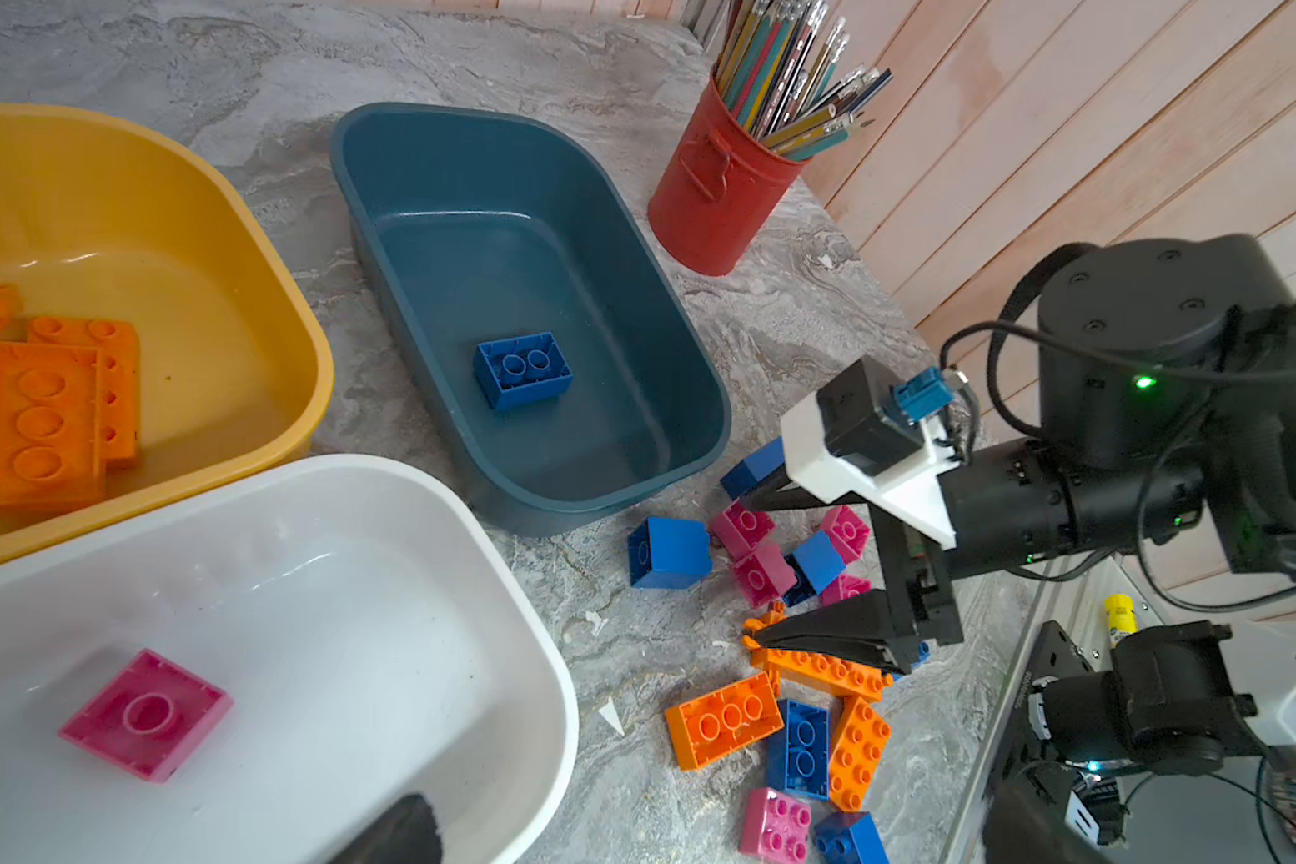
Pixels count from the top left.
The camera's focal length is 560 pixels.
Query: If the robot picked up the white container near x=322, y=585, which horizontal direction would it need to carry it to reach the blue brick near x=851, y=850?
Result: Right.
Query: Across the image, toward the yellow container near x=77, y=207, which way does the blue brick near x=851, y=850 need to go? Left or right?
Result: Left.
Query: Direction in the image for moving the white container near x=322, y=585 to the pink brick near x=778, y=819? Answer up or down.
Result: Down.
